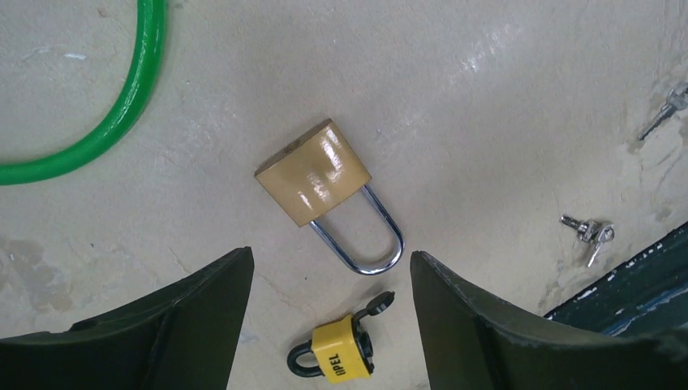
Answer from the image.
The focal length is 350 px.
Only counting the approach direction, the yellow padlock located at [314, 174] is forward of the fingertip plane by 6.6cm.
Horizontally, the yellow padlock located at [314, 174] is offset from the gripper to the left.
